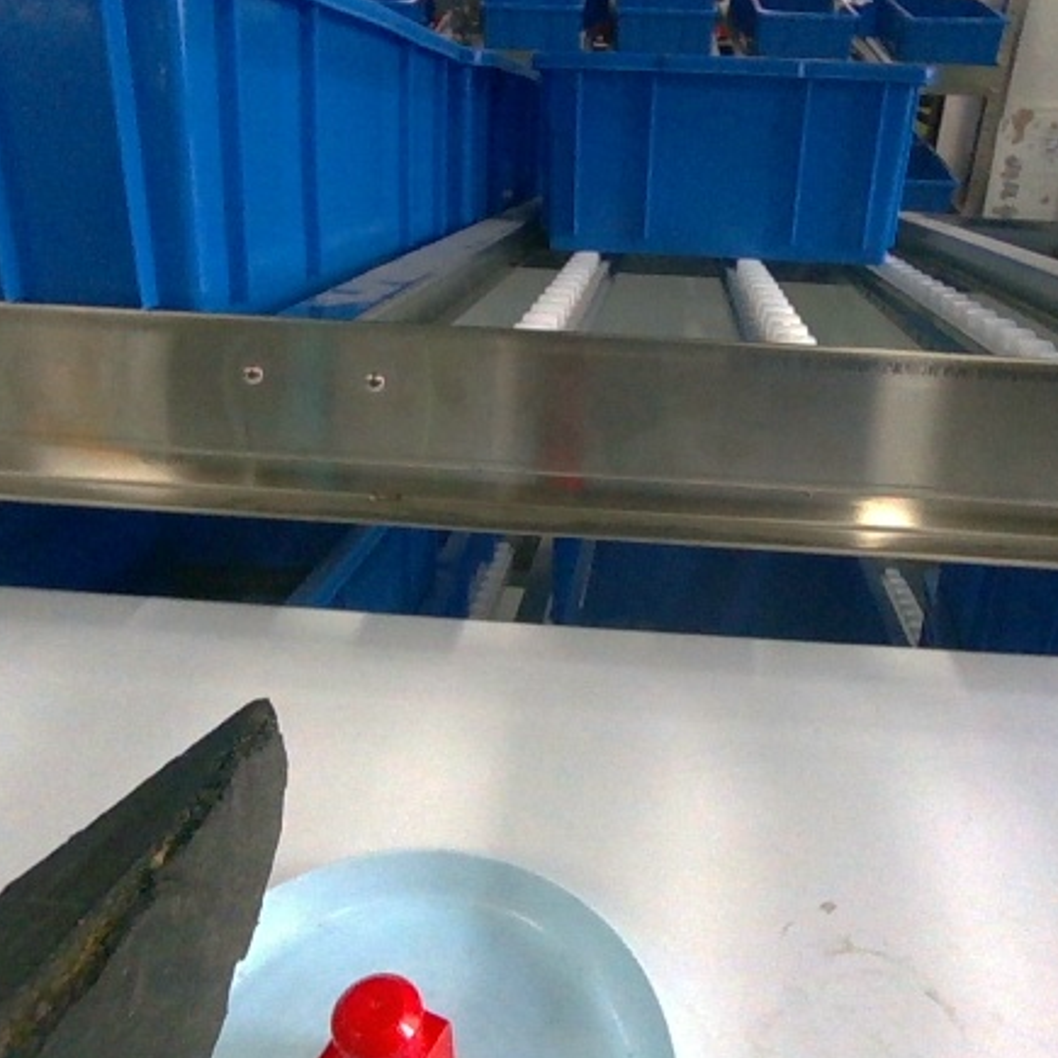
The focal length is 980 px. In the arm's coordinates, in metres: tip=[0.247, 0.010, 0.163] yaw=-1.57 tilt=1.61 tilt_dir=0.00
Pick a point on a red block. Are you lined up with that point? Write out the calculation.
Red block: pixel (385, 1037)
Going straight down, the gripper lands: below the image
Error right in the image ≈ -0.067 m
Error up in the image ≈ 0.092 m
Image right, in the arm's axes = (cos(yaw), sin(yaw)) = (cos(-1.57), sin(-1.57)) = (0.001, -1.000)
Image up, in the arm's axes = (-sin(yaw), cos(yaw)) = (1.000, 0.001)
Move = error right × image right + error up × image up = -0.067 × (0.001, -1.000) + 0.092 × (1.000, 0.001) = (0.092, 0.067) m
New position = tip + move = (0.247, 0.010) + (0.092, 0.067) = (0.339, 0.077) m
Distance to move = √(0.092² + 0.067²) = 0.114 m
Lined up (within 0.02 m)? 0.114 ≥ 0.02, so no
